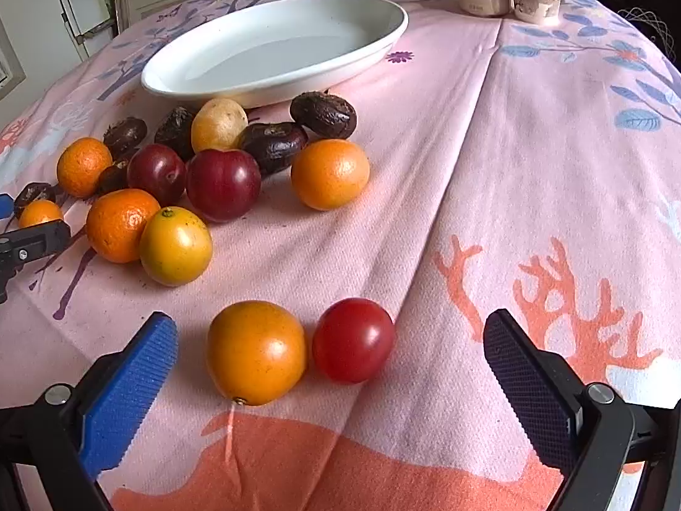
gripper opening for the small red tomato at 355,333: 2.6 centimeters
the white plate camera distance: 36.9 centimeters
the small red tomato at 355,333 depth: 12.1 centimeters
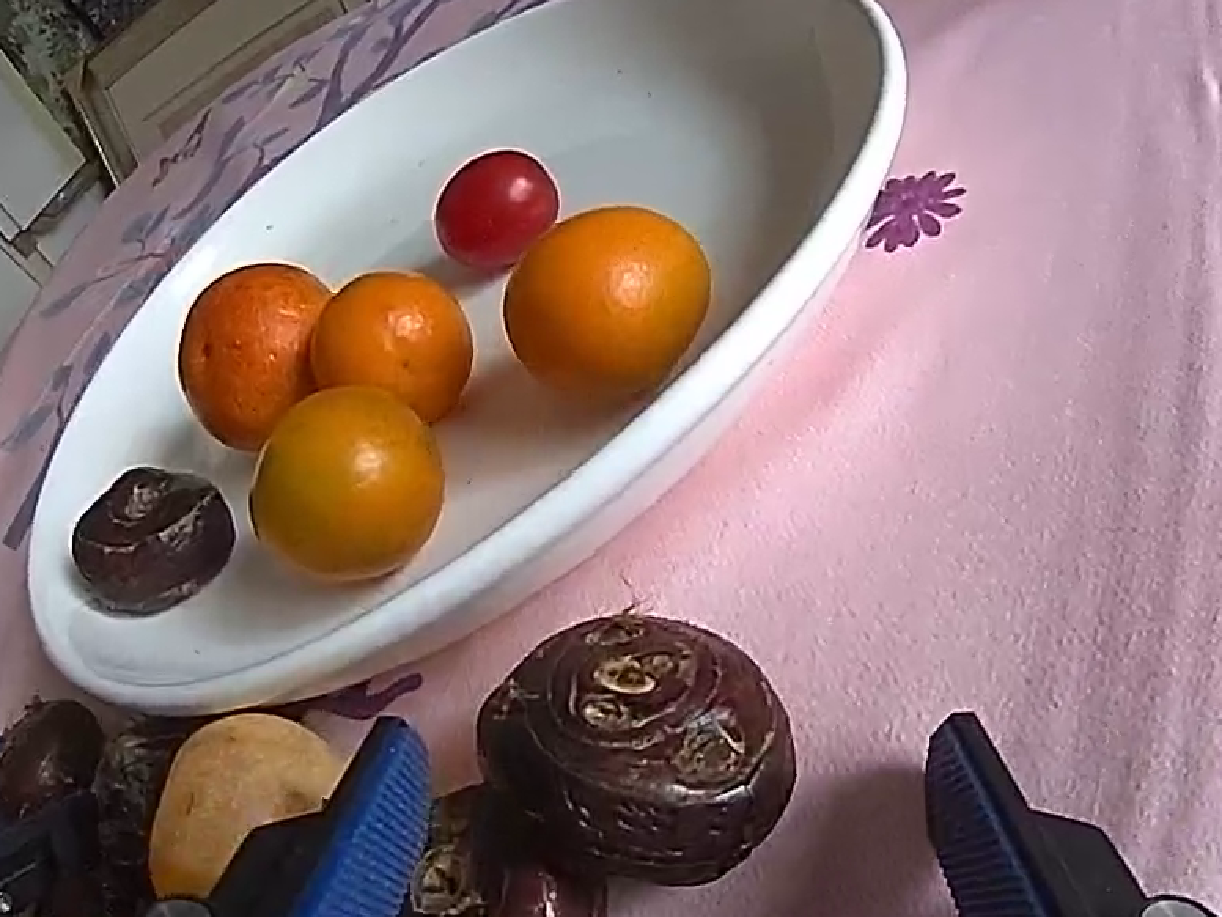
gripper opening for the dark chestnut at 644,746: 3.6 centimeters
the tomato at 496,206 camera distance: 22.7 centimeters
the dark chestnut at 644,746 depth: 11.5 centimeters
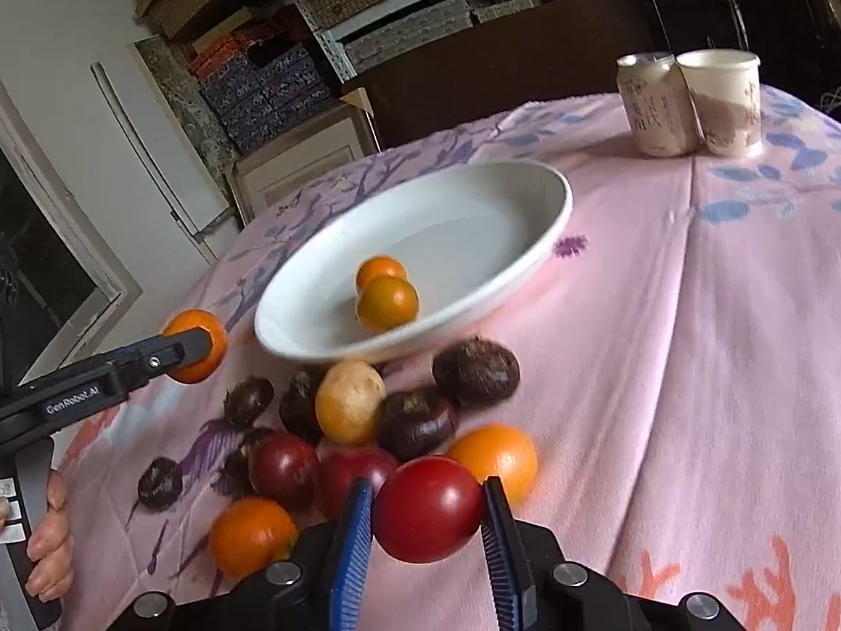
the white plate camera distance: 34.6 centimeters
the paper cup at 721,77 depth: 22.1 centimeters
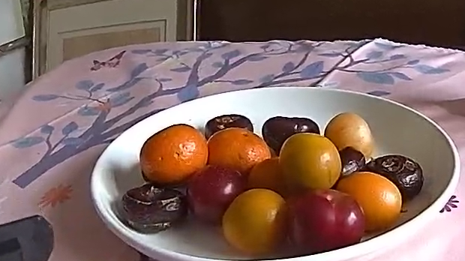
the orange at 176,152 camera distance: 28.6 centimeters
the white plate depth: 35.0 centimeters
